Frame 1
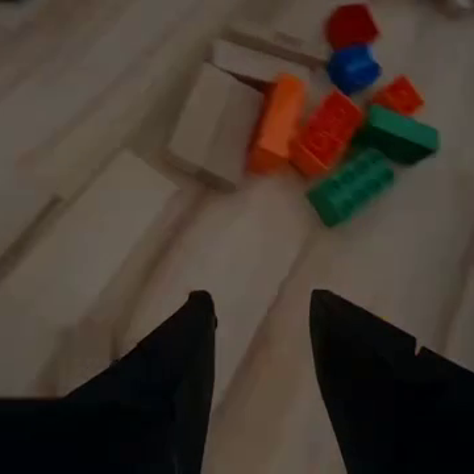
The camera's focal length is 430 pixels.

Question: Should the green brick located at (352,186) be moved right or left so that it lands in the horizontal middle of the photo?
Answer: left

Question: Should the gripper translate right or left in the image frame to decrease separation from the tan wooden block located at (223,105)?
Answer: left

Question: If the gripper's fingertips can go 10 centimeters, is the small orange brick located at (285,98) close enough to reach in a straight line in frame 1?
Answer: nope

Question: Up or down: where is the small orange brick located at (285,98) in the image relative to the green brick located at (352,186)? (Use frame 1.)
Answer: up

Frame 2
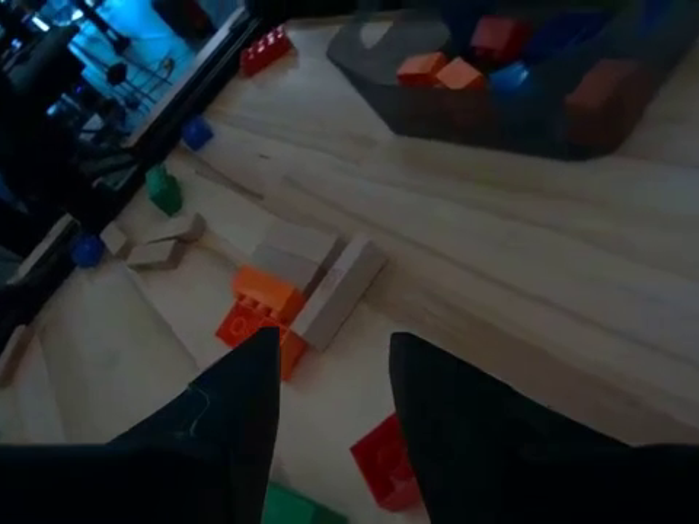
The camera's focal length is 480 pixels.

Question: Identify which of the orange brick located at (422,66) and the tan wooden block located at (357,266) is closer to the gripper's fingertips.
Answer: the tan wooden block

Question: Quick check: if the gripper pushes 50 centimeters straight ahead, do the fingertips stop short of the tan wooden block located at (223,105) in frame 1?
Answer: nope

